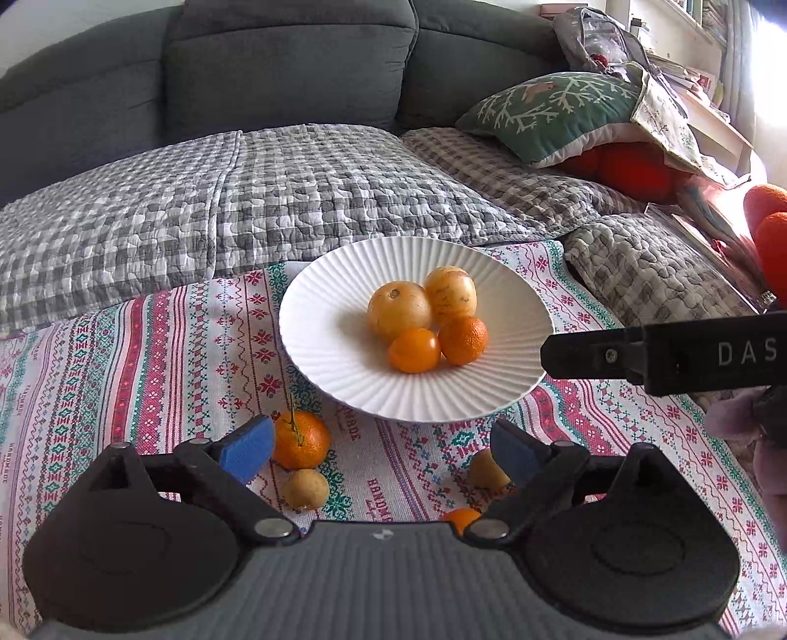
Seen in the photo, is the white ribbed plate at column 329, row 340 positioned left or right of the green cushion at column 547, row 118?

left

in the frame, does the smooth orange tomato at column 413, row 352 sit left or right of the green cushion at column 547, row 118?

left

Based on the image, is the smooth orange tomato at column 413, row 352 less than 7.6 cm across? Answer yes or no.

yes

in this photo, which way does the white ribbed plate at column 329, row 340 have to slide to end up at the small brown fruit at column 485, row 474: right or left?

right

